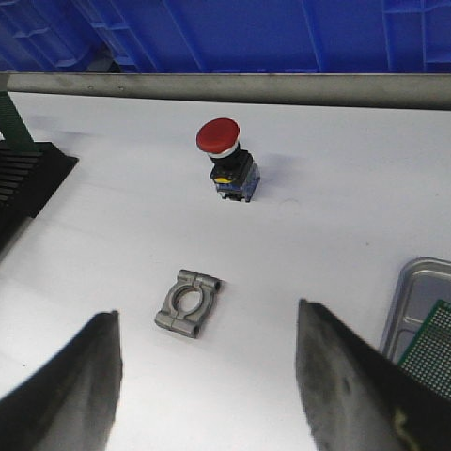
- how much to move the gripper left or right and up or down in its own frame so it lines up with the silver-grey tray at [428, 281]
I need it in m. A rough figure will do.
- right: 0.16m, down: 0.09m
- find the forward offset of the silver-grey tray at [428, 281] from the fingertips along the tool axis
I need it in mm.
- 195mm
